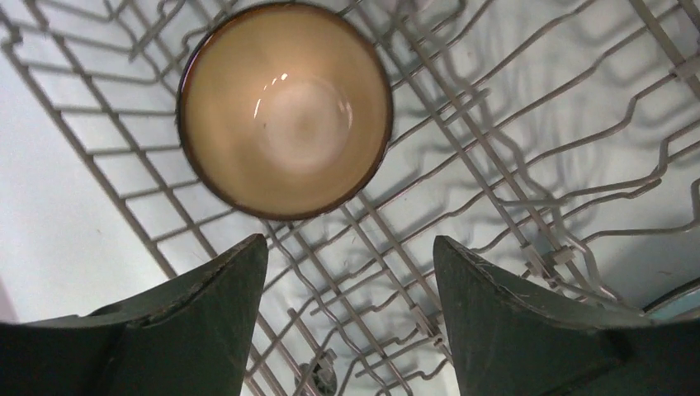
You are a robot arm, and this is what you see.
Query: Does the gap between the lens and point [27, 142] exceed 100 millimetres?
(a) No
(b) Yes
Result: b
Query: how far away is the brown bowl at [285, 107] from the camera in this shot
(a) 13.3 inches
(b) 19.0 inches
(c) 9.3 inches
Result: c
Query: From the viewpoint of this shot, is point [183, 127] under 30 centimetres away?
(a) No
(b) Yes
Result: b
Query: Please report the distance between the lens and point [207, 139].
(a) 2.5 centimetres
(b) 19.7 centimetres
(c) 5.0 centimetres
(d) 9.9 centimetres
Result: b
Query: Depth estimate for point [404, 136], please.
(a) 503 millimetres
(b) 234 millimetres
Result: b
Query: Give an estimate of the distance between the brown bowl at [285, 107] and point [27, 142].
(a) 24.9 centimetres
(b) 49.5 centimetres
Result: a
